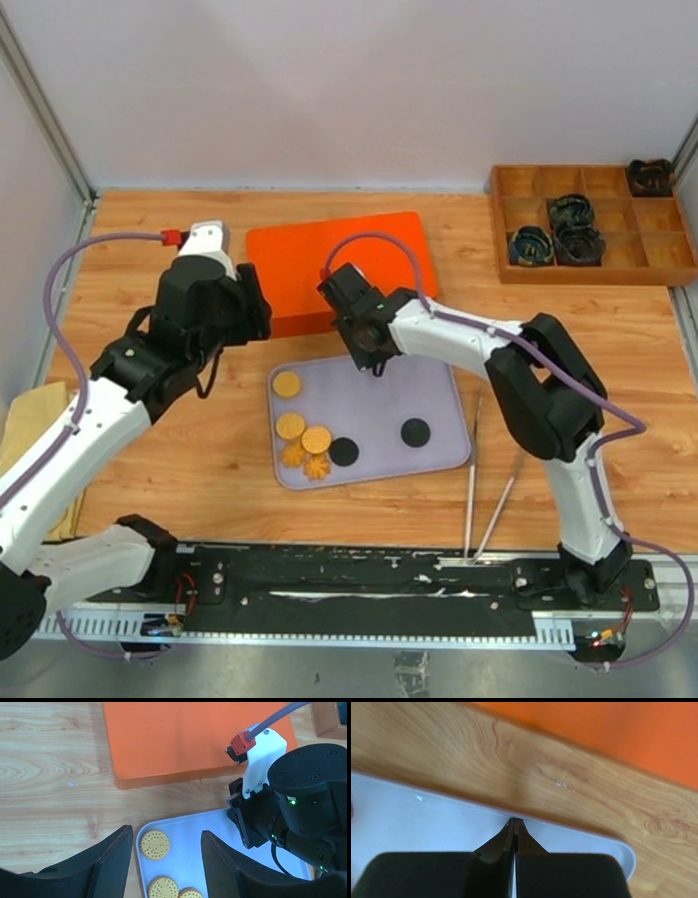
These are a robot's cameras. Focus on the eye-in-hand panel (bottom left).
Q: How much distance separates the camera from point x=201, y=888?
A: 0.358 meters
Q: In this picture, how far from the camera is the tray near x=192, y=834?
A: 0.372 meters
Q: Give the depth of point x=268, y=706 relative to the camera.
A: 0.384 meters
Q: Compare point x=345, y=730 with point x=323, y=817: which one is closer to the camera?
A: point x=323, y=817
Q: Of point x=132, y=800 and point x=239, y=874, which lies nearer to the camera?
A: point x=239, y=874
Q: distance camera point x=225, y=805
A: 0.402 meters
